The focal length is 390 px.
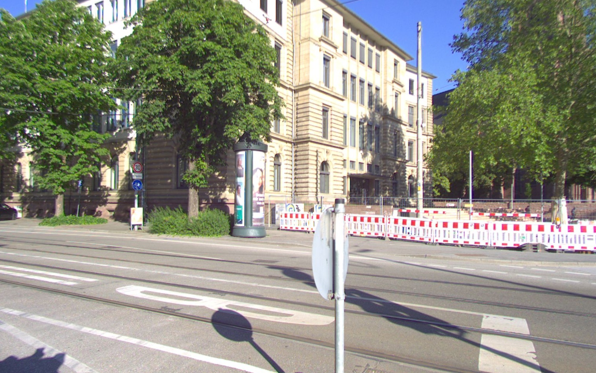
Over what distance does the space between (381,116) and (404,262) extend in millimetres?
35381

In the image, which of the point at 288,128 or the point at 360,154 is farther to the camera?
the point at 360,154

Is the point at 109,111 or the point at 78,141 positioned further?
the point at 109,111

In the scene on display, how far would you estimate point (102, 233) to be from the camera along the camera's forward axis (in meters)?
21.1

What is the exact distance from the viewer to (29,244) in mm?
13811

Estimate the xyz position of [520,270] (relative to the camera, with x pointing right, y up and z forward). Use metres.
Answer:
(5.56, -2.06, 10.16)

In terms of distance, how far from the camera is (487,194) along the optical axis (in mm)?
72776

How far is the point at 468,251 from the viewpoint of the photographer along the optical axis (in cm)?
1436

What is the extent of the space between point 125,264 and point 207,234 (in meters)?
8.70

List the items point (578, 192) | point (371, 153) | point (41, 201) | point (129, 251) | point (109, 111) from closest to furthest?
point (129, 251), point (109, 111), point (41, 201), point (371, 153), point (578, 192)

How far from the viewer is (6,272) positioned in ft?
26.2

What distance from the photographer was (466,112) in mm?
28004

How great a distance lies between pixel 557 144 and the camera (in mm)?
30314

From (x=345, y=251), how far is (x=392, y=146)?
33534 mm

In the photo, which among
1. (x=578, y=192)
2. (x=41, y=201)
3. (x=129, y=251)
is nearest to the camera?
(x=129, y=251)

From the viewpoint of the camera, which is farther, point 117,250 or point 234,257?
point 117,250

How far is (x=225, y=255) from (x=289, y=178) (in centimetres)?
2159

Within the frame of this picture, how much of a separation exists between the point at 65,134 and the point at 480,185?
2817 inches

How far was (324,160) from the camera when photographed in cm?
3472

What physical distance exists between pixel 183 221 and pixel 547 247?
15891mm

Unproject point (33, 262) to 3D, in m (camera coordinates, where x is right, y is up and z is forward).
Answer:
(-6.68, -1.87, 9.37)

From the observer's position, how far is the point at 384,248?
49.3 feet

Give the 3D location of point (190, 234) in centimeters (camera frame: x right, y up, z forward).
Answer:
(-521, -227, 1858)
